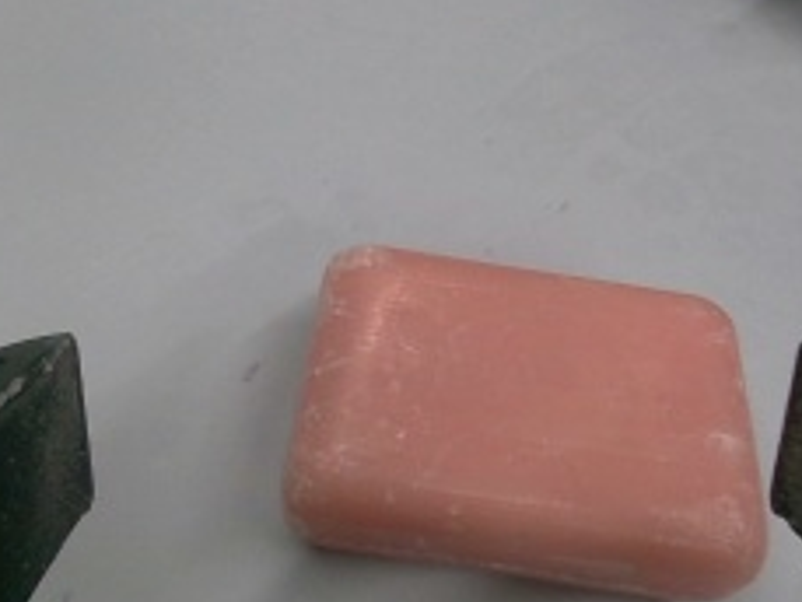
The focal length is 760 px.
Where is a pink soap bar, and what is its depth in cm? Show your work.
Position in the image: (520, 442)
Endpoints: (306, 389), (756, 459)
Span in the image = √((756 − 306)² + (459 − 389)²) = 455 px
Physical span ≈ 7.3 cm
Distance = focal length × physical span / span in the image = 760 × 7.3 / 455 = 12.2 cm
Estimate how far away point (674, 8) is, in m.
0.23
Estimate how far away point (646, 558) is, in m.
0.12
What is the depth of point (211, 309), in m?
0.16
